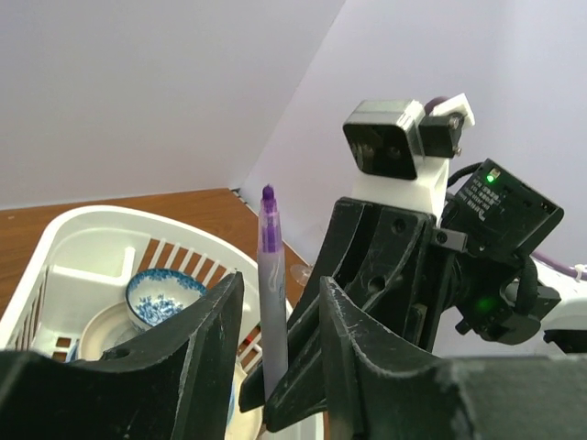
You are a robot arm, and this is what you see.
[request] What is the lateral distance, with direction, from the gripper tips to the blue-patterned bowl located at (158, 292)?
A. 192mm to the left
B. 192mm to the right
[reply] A.
[request] Would the hand remain short of the blue-patterned bowl located at (158, 292) following a 320mm forward move along its axis?
A. No
B. Yes
[reply] A.
